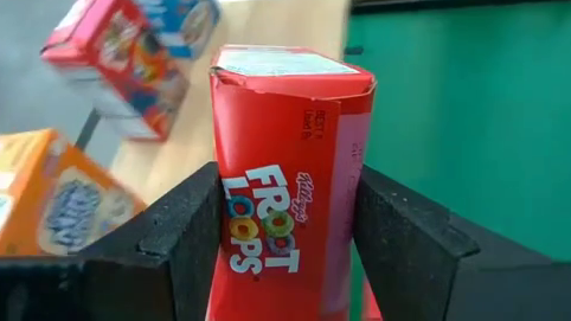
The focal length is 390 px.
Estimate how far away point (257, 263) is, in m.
0.096
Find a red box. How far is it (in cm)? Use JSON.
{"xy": [103, 50], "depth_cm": 27.6}
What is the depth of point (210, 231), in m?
0.087
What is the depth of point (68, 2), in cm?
256.5
